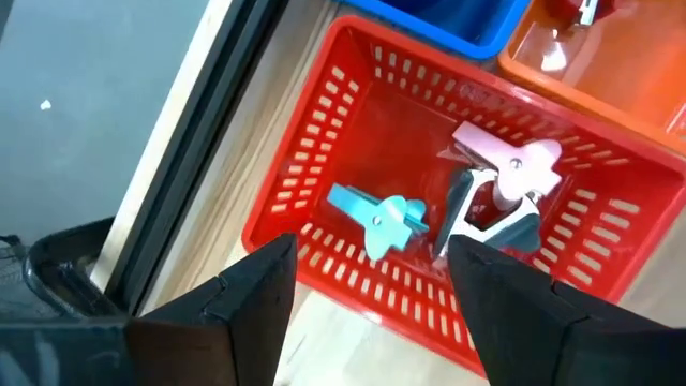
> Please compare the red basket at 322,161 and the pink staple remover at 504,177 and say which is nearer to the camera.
pink staple remover
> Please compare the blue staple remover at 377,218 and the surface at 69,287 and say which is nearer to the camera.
blue staple remover at 377,218
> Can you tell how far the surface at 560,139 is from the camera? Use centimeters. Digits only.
14.8
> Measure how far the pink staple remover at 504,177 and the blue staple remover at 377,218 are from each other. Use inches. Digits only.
2.3
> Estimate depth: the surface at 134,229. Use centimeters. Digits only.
21.4
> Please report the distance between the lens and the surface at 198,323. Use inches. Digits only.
2.3
